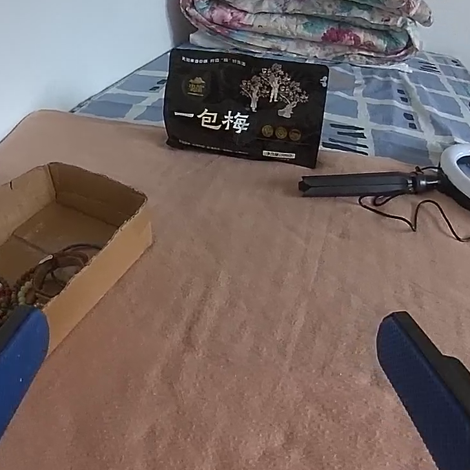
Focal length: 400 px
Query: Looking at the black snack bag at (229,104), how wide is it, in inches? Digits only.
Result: 5.8
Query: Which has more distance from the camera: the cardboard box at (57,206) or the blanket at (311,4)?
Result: blanket
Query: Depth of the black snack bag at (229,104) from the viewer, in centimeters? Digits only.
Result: 57.0
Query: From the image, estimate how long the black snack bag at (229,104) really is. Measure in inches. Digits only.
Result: 9.2
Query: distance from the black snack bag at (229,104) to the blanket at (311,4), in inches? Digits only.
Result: 26.6
